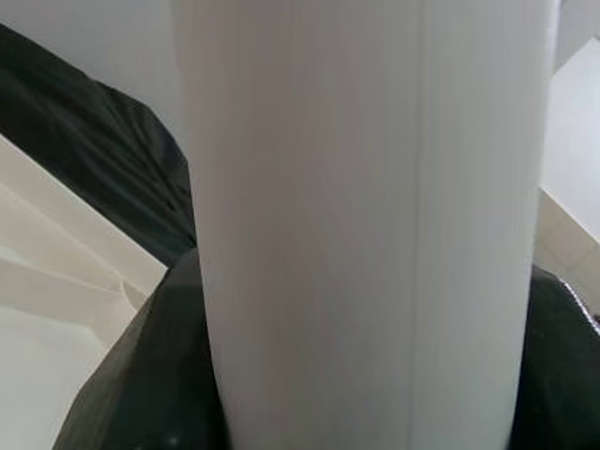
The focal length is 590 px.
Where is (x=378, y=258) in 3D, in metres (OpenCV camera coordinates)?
(0.007, 0.003, 0.052)

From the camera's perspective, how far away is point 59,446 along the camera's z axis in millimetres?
56

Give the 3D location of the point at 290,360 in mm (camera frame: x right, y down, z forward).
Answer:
(-1, 13, 55)

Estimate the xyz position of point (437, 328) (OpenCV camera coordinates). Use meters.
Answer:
(0.012, 0.009, 0.054)

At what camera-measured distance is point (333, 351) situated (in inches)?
2.13

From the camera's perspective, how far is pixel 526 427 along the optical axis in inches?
2.32

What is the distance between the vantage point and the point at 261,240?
0.054 meters

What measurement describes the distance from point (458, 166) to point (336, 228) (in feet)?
0.042

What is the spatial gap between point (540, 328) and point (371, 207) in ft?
0.082

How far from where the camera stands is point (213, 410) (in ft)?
0.191

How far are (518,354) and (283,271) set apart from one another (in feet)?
0.086

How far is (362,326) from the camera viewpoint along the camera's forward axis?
5.3 centimetres

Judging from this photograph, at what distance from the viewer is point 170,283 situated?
6.9 cm

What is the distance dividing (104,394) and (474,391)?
35 mm

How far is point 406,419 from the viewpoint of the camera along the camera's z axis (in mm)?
55

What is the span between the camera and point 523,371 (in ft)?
0.200

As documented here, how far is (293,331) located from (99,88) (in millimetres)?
776
